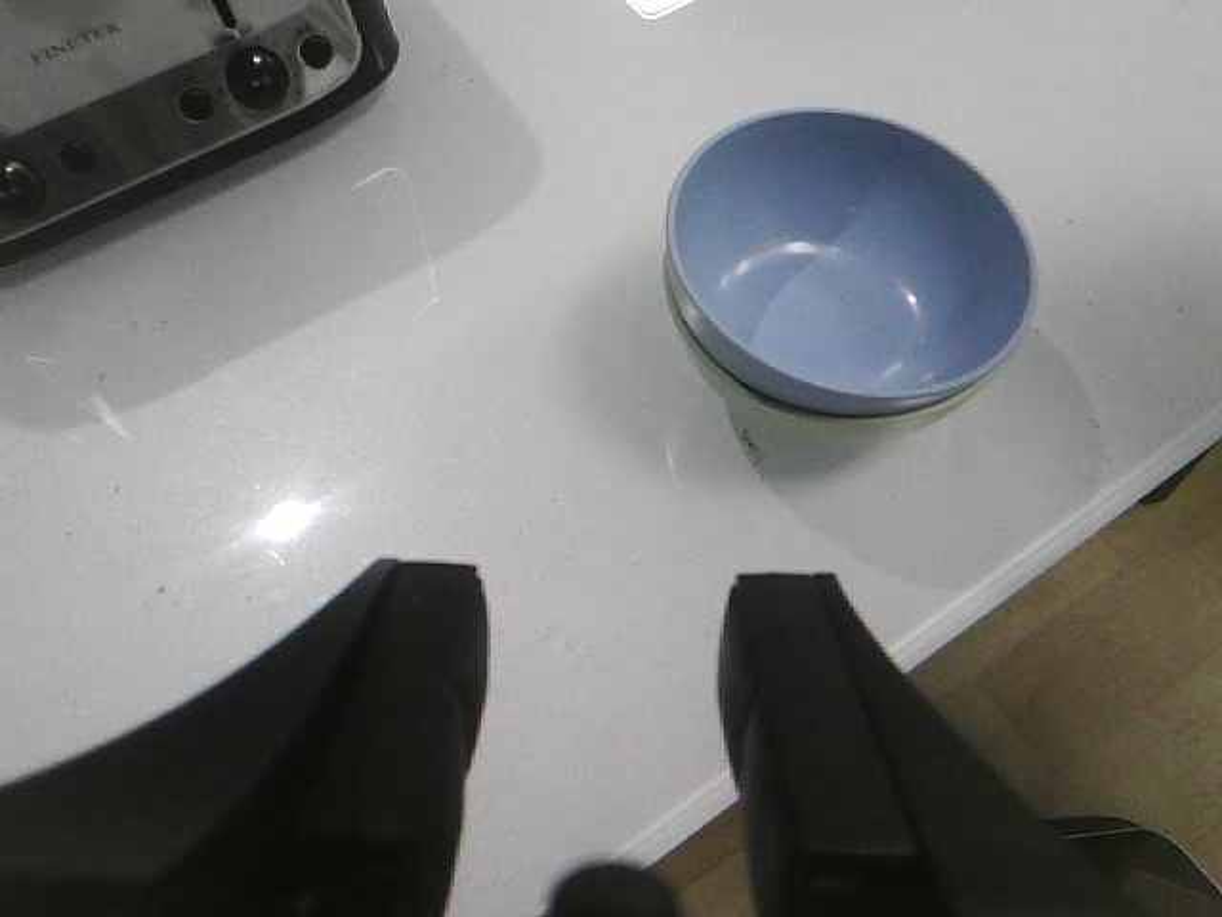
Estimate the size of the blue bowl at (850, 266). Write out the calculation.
Real size ≈ 13.3 cm
Opposite edges: (667, 263), (1032, 263)
Size in the image = 1032 - 667 = 365 px
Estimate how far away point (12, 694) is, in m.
0.344
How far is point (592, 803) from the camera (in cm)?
31.4
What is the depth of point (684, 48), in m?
0.495
